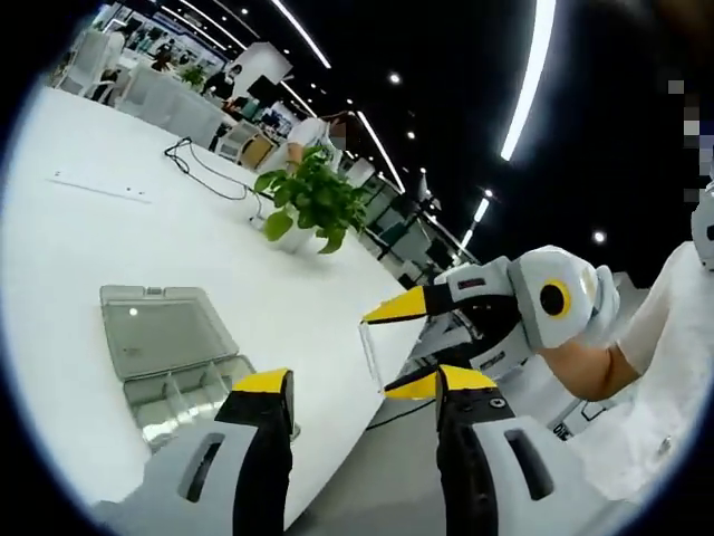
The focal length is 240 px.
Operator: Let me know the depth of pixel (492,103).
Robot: 204.3cm.
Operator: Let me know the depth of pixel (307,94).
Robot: 451.0cm.
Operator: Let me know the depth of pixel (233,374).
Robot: 23.6cm.
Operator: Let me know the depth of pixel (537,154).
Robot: 209.4cm.
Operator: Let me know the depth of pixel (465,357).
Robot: 15.5cm.
